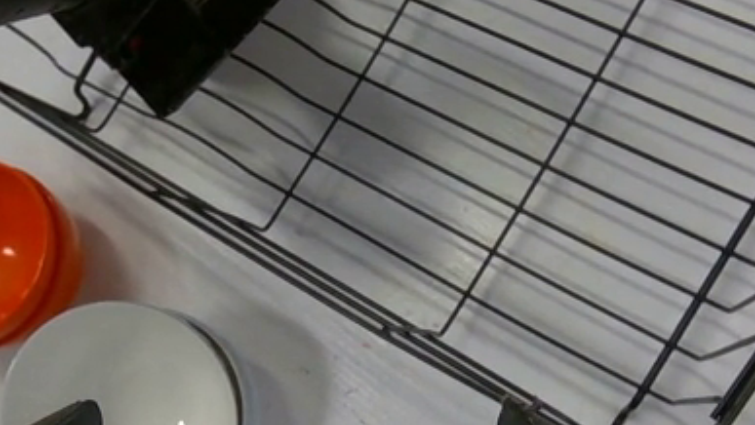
How far must the end effector move forward until its tips are level with the rack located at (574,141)? Give it in cm. Format: JSON
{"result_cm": 26.2}
How far must I push the gripper forward so the fingertips line up with the white bowl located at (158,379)? Give it in cm. Format: JSON
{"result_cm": 17.4}
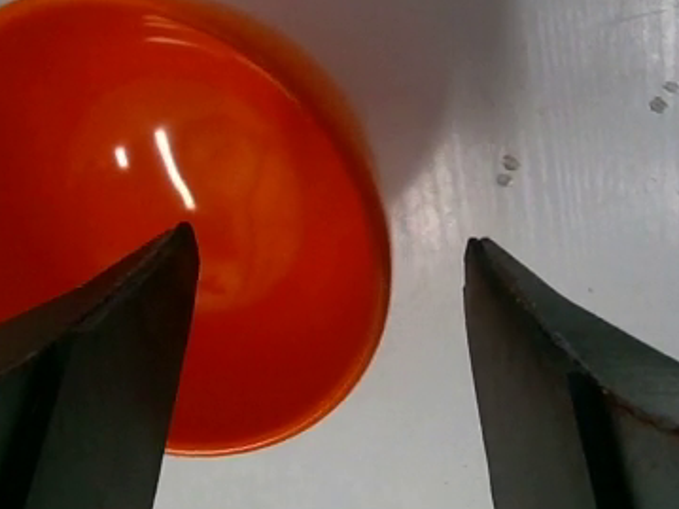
How far must the end effector move forward until its tips are level with the orange bowl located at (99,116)? Give it in cm. Format: JSON
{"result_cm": 4.3}
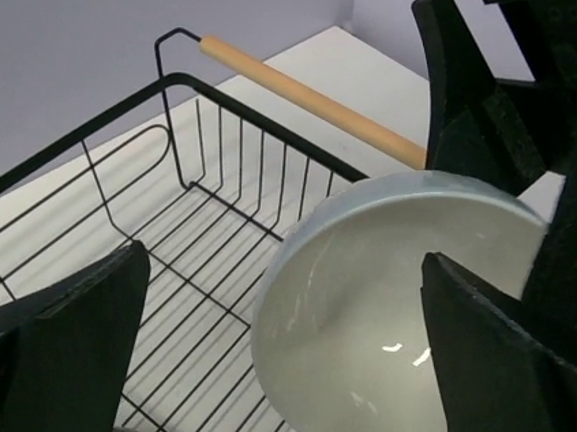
How far must the end effector move forward until its tips are level with the bowl located at (341,352)? Give it in cm. Format: JSON
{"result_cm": 0.7}
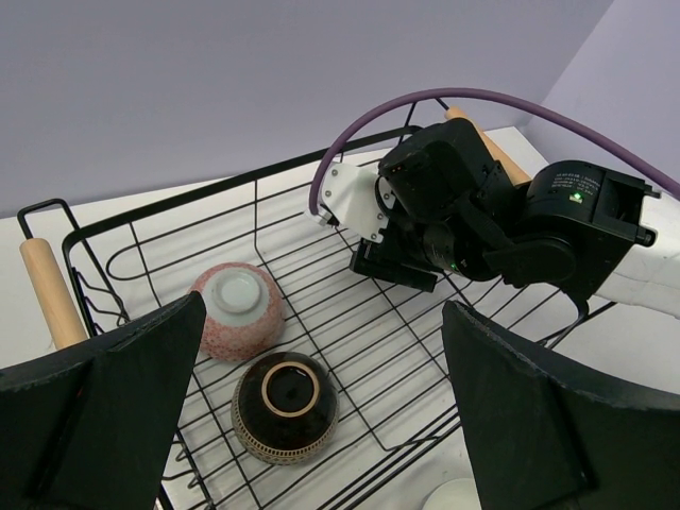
How far must the end effector move forward until its tips are level with the bowl located at (284,403)? Give it in cm. Format: JSON
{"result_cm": 5.7}
